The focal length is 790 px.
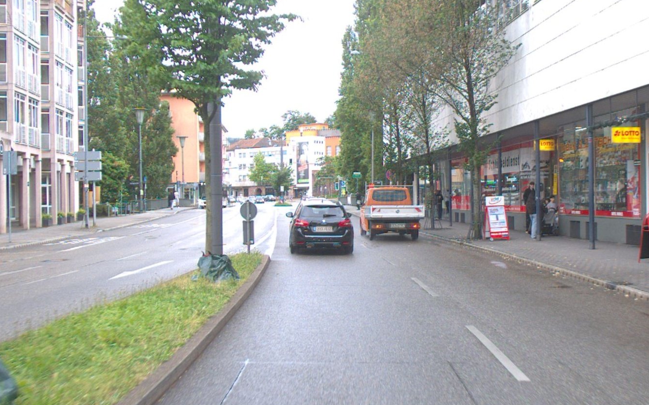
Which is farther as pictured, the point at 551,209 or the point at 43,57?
the point at 43,57

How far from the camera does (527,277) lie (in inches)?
611

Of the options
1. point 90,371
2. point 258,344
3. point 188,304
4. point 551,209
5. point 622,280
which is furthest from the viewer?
point 551,209

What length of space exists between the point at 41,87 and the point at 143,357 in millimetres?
40860

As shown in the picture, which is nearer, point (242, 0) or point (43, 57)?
point (242, 0)

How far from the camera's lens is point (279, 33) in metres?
13.1

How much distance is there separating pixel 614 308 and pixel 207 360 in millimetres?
6328

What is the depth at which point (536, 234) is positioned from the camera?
26.4 meters

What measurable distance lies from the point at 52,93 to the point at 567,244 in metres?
35.0

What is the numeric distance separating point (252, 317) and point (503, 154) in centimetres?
2597

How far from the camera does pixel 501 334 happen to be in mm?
9103

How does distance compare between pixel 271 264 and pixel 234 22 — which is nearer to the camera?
pixel 234 22

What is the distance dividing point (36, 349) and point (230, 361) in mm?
1711

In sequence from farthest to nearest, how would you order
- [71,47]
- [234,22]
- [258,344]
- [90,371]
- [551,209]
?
[71,47], [551,209], [234,22], [258,344], [90,371]

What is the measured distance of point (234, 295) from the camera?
11550 millimetres

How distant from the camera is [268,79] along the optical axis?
13.5 m

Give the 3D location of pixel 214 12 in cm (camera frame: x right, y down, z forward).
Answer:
(-175, -288, 1266)

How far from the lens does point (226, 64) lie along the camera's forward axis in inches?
490

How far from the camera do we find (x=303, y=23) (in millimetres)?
13047

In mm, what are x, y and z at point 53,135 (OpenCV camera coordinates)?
(-16025, -3785, 47761)

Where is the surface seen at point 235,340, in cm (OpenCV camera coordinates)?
(-95, 142, 857)

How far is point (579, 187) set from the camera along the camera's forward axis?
25990mm

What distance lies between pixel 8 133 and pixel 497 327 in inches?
1378
